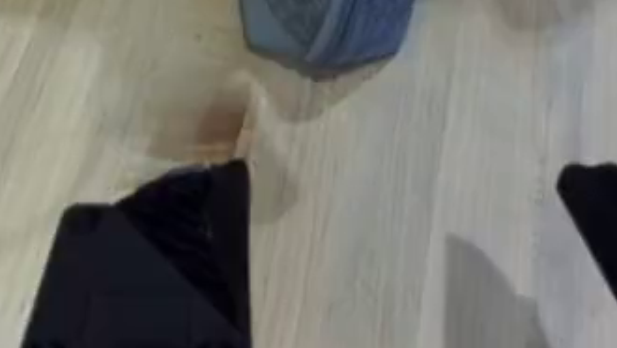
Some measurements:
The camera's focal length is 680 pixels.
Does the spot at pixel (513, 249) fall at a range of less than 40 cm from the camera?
yes

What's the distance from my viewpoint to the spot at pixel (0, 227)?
approx. 27.3 cm

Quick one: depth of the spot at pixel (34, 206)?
approx. 27.8 cm

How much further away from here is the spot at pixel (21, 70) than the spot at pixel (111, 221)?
approx. 19.5 cm

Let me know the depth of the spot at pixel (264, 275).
approx. 28.5 cm

